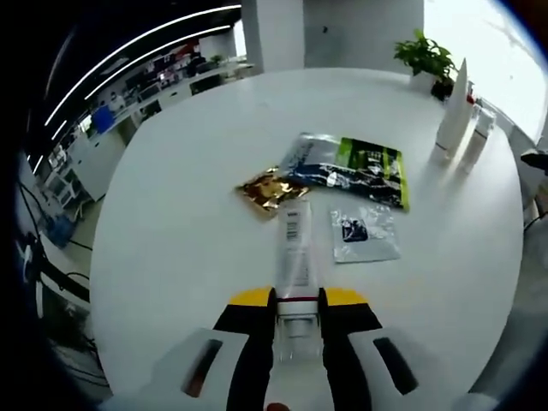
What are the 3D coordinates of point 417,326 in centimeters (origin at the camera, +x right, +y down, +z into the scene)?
(10.1, 9.3, 9.7)

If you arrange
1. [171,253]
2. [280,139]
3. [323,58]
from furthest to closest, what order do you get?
[323,58]
[280,139]
[171,253]

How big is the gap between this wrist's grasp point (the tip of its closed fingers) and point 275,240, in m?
0.04

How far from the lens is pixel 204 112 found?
0.41 m

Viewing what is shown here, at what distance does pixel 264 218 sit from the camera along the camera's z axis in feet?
0.57

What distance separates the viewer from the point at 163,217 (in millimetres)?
182

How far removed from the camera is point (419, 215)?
0.533 feet

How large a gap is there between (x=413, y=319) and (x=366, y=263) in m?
0.07

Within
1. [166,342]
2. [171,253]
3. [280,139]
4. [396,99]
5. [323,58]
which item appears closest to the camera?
[166,342]

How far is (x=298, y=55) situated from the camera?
76.92 inches

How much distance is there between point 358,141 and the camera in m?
0.25

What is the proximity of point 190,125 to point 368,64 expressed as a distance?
2717 mm

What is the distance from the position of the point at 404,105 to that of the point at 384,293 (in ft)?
1.75

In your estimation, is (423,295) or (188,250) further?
(188,250)

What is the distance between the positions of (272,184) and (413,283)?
0.17 metres

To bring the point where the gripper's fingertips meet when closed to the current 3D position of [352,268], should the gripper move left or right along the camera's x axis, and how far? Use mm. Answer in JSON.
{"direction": "right", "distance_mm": 52}

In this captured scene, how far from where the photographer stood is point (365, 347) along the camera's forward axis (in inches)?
1.92

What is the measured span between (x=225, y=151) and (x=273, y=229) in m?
0.16

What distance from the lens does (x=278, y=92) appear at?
1.469ft

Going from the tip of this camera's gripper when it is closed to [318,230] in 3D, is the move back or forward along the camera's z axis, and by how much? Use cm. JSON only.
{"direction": "forward", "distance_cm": 3.7}

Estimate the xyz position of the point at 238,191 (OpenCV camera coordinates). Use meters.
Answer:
(-0.060, -0.022, 0.196)

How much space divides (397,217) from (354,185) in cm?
5.8

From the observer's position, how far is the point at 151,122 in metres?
0.50

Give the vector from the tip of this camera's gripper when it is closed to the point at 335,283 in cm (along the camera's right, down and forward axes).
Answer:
(3.6, 0.6, 0.6)

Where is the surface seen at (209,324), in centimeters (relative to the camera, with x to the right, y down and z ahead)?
(-6.5, 9.0, 11.2)

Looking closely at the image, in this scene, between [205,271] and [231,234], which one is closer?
[205,271]

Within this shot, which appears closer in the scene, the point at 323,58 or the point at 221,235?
the point at 221,235
